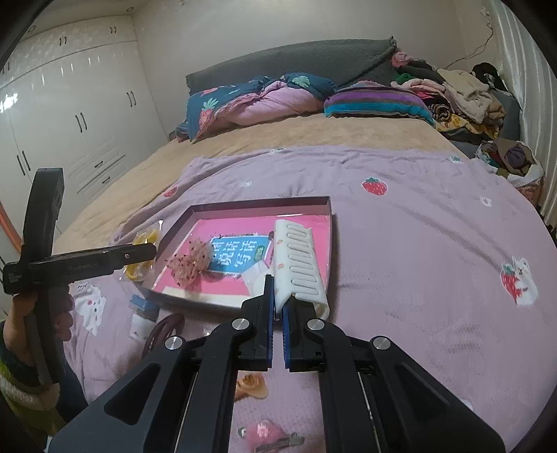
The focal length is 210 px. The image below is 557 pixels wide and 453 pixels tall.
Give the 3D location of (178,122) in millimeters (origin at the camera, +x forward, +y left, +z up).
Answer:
(2381, 1315, 1426)

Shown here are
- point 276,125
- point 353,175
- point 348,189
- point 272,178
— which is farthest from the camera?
point 276,125

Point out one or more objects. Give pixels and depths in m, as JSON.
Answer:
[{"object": "white hair clip", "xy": [299, 261], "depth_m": 0.126}]

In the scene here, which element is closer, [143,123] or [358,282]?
[358,282]

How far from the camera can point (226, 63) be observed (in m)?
1.69

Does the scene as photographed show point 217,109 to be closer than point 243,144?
No

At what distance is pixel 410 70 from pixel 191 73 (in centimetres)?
229.9

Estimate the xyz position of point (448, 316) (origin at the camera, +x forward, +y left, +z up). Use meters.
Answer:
(0.182, -0.212, -0.108)

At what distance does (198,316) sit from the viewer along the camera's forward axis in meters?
0.27

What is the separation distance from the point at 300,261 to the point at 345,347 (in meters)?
0.07

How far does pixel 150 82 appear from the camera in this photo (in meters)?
2.01

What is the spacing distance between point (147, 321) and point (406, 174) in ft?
2.02

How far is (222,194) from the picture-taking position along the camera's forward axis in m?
0.53

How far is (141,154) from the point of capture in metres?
2.18

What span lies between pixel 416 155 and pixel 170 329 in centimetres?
73.0

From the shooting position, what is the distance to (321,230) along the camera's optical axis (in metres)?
0.36

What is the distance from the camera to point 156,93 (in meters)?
2.12

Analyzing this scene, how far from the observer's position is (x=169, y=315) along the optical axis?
26.6 centimetres
